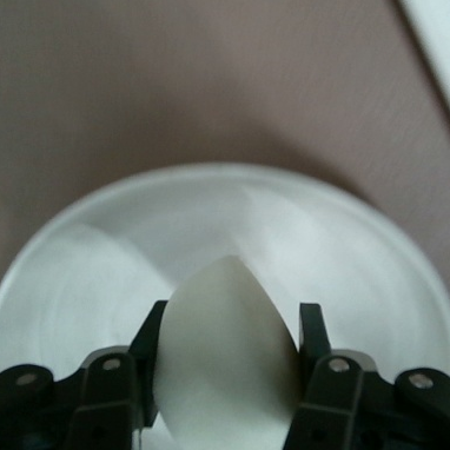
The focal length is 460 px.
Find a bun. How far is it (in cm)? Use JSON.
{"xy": [226, 361], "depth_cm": 12.0}
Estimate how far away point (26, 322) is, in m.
0.188
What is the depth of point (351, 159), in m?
0.185
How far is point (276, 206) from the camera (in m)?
0.186
